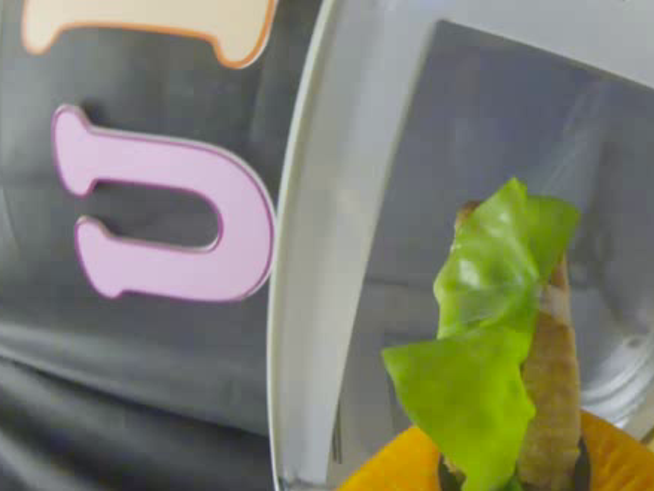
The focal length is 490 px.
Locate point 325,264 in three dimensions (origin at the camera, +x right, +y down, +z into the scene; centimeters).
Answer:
(-0.1, 0.7, 15.9)

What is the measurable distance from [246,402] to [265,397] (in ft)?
0.113

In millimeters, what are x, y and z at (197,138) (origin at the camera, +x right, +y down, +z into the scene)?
(-147, -123, 492)

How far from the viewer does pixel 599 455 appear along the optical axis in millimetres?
94

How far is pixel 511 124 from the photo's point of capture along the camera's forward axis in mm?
355

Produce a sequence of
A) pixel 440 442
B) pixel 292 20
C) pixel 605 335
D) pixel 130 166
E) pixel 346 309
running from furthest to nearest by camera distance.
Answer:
pixel 130 166 > pixel 292 20 > pixel 605 335 > pixel 346 309 > pixel 440 442

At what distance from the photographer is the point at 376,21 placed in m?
0.114

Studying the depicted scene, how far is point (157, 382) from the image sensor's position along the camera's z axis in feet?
2.165

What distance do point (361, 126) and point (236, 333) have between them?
21.57 inches

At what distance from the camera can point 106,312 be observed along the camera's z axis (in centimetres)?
62.3

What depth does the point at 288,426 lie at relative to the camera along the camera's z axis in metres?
0.213

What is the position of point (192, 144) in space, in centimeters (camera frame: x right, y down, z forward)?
(-15.3, -11.6, 49.7)

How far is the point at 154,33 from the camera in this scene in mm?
427

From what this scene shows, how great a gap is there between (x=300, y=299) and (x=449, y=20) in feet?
0.368

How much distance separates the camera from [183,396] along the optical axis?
66.7 cm

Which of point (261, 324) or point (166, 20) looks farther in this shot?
point (261, 324)

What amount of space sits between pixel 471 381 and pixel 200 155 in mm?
462

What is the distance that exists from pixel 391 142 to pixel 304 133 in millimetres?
25

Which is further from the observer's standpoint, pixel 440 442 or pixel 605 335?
pixel 605 335

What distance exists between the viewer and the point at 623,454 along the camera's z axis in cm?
9.1

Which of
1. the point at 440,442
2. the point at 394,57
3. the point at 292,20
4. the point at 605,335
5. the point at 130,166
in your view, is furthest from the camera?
the point at 130,166

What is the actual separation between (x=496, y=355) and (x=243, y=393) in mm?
632
